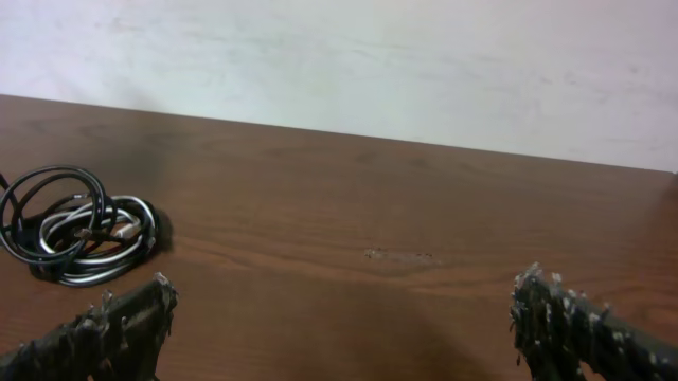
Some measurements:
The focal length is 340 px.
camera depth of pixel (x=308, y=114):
607 millimeters.
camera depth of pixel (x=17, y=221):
324 millimeters.
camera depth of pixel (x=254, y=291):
305 millimeters.
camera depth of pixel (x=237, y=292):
302 millimeters.
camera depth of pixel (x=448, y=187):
487 millimeters.
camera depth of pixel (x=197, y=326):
271 millimeters.
